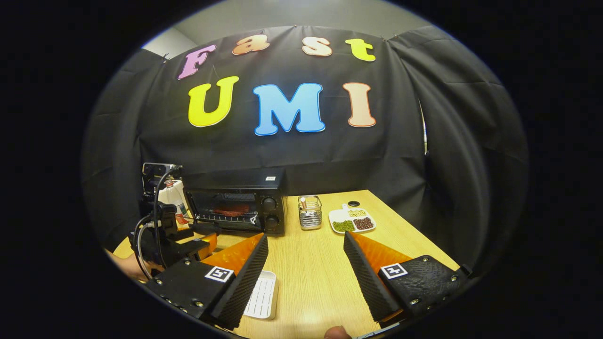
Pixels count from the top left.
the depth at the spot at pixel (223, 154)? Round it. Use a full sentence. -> The photo places the spot at pixel (223, 154) at a depth of 69 centimetres.
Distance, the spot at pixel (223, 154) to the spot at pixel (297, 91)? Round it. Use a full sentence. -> The estimated distance from the spot at pixel (297, 91) to the spot at pixel (223, 154) is 51 centimetres.
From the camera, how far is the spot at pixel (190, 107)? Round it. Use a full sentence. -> Seen from the camera, the spot at pixel (190, 107) lies at a depth of 60 centimetres.
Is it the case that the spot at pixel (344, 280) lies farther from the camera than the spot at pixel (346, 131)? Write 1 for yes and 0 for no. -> 0
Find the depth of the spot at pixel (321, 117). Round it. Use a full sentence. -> The depth at the spot at pixel (321, 117) is 68 centimetres.
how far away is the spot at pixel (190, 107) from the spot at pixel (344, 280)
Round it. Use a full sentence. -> The spot at pixel (344, 280) and the spot at pixel (190, 107) are 106 centimetres apart.
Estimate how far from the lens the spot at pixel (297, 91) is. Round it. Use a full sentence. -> Measured from the camera, the spot at pixel (297, 91) is 64 centimetres away.
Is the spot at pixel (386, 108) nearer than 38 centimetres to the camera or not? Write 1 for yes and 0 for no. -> 0
